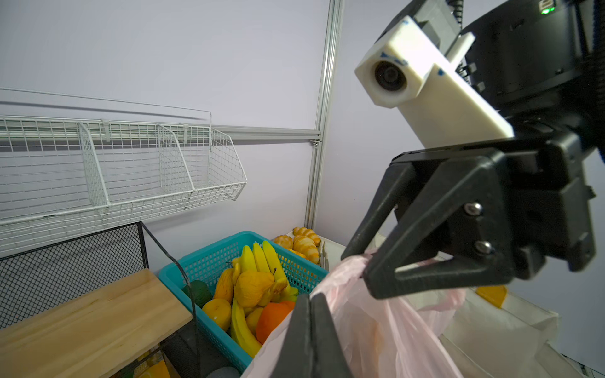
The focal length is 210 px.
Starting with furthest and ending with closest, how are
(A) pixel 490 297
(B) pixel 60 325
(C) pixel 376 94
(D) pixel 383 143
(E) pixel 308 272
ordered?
(D) pixel 383 143 > (E) pixel 308 272 > (A) pixel 490 297 > (B) pixel 60 325 > (C) pixel 376 94

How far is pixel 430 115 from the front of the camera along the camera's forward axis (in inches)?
5.12

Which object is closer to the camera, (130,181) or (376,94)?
(376,94)

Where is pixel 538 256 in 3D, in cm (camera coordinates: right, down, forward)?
(11.5, 3.3, 10.5)

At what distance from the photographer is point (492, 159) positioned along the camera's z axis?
0.326 ft

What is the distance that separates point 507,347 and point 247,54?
0.749 m

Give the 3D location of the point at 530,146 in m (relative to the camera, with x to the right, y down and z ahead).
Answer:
(0.106, -0.017, 0.100)

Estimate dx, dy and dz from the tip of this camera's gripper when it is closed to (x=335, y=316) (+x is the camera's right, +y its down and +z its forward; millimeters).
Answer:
(15, 8, 9)

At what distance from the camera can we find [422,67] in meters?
0.102

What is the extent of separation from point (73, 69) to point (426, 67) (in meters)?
0.491

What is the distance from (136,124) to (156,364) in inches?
14.35

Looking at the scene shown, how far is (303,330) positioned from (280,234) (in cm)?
78.7

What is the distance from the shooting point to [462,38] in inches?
4.47

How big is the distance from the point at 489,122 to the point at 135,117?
20.31 inches

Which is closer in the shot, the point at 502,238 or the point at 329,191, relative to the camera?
the point at 502,238

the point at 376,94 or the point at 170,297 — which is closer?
the point at 376,94

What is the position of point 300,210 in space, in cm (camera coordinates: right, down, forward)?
(-2.5, 9.9, 89.9)

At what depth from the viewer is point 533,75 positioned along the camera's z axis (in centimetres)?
12.8

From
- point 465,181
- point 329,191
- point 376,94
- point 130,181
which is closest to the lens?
point 465,181

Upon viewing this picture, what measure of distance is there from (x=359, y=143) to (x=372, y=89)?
66.3cm

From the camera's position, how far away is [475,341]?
1.195 feet

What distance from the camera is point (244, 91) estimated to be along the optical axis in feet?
1.855

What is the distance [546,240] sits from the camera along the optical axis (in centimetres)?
10.1

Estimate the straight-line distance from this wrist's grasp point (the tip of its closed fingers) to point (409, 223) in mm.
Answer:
63

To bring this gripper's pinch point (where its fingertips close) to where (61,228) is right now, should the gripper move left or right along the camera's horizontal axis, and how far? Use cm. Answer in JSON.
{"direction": "left", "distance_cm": 30.6}

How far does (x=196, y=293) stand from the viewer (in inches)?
18.55

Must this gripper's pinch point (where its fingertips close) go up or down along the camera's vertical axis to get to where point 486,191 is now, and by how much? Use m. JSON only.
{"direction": "up", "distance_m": 0.048}
